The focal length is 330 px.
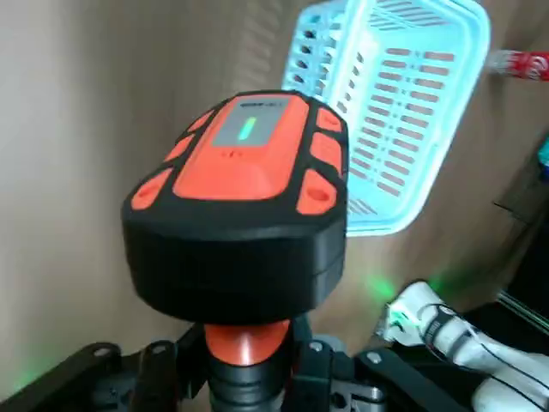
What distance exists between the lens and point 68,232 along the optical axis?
469mm

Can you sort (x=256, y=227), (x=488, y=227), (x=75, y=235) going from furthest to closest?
(x=488, y=227)
(x=75, y=235)
(x=256, y=227)

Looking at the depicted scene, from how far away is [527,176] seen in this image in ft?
3.371

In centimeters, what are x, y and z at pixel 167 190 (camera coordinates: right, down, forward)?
(-2.8, -0.5, 8.5)

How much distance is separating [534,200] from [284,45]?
1.098m

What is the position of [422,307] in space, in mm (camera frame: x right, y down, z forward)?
(413, 273, 934)

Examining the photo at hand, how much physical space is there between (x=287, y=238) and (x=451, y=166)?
2.856ft

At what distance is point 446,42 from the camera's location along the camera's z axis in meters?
0.466

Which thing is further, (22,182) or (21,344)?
(21,344)

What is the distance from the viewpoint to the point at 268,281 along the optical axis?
0.245 feet

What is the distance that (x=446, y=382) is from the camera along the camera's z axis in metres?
0.939

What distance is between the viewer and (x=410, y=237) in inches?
34.36

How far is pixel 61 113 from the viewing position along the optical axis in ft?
1.323

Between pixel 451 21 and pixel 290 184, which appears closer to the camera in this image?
pixel 290 184

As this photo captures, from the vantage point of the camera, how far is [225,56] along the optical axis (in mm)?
461

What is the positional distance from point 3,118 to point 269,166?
0.438m

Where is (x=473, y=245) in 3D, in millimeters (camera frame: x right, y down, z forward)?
(633, 110, 1061)

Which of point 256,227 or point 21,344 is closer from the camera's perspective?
point 256,227

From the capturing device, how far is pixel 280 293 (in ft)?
0.250

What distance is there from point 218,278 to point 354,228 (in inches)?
16.27

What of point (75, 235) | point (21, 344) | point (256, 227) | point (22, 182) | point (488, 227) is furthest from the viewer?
point (488, 227)

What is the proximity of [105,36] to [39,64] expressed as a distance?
0.080m

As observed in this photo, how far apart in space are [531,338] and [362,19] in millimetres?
1433
